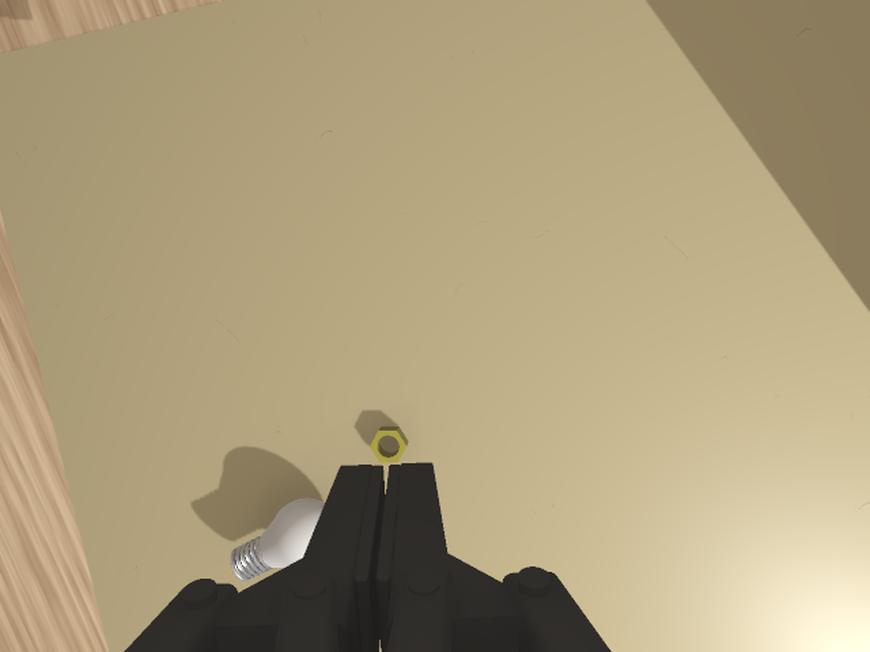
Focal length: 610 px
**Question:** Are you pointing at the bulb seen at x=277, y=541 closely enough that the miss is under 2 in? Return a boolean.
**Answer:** false

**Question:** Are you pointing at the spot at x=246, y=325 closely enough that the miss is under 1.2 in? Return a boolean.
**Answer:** false

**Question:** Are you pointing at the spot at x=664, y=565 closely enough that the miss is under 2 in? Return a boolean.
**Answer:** false

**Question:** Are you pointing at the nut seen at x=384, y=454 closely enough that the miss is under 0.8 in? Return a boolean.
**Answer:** false

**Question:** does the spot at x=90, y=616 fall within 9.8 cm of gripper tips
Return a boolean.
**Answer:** false

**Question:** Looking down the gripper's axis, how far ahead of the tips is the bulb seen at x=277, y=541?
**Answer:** 9.1 cm

